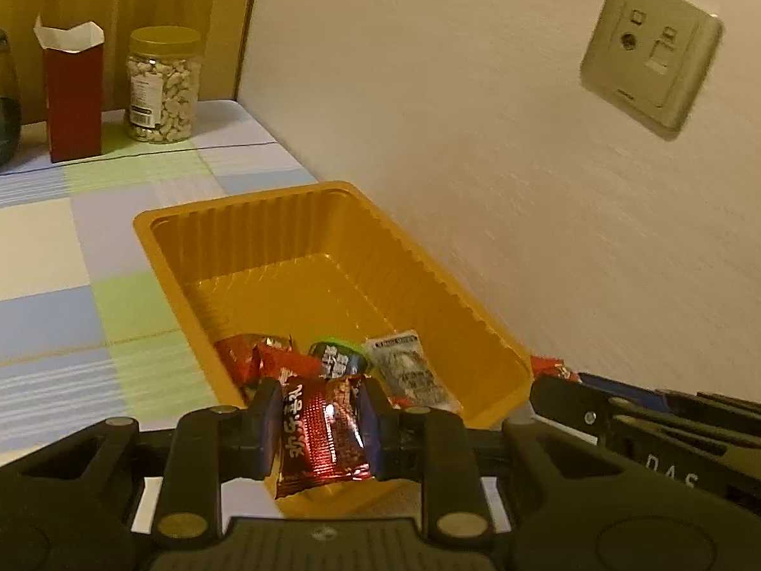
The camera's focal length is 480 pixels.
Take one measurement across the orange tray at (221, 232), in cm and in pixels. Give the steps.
True size ≈ 24.0 cm
Edge pixels: (159, 281), (486, 312)
Apparent size = √((486 - 159)² + (312 - 281)²) = 328 px
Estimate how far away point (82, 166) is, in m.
0.51
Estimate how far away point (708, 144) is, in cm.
21.7
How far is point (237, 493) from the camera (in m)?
0.27
